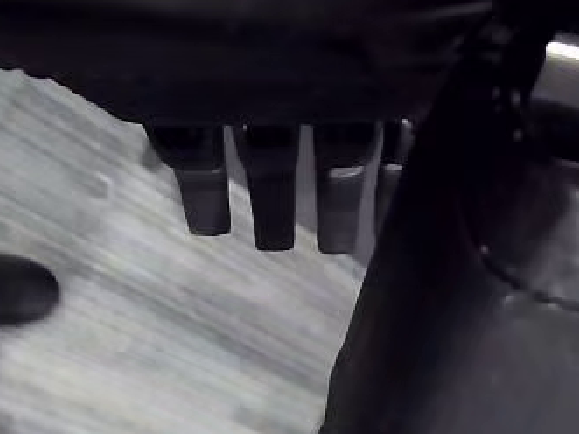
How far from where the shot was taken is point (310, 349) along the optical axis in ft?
2.279

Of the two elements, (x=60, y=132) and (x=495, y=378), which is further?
(x=60, y=132)

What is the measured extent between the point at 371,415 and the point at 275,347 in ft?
2.071

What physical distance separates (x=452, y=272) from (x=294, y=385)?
26.31 inches

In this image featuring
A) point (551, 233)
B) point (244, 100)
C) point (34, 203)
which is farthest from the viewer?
point (34, 203)

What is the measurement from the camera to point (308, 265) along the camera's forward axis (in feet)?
2.307

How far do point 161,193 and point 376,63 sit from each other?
23.46 inches

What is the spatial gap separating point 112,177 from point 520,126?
61.4 centimetres

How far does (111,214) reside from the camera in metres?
0.617

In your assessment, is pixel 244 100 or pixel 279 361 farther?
pixel 279 361

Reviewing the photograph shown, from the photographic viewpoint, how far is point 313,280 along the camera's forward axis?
0.705 metres

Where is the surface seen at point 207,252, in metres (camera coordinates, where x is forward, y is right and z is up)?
(0.654, -0.097, -0.045)

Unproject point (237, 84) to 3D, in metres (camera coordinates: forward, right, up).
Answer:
(0.073, -0.006, 0.017)

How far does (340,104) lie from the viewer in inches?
3.07

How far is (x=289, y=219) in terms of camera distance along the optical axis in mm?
162

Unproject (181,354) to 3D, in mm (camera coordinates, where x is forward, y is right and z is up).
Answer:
(632, -128, -164)

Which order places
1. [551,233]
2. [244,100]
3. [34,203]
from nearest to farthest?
[551,233], [244,100], [34,203]

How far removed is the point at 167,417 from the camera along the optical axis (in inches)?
24.35

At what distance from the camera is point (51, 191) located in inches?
23.52

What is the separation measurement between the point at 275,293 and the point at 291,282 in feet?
0.085

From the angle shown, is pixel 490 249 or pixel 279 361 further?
pixel 279 361

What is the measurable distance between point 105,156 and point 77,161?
29 mm

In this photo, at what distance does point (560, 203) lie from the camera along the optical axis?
4.4cm
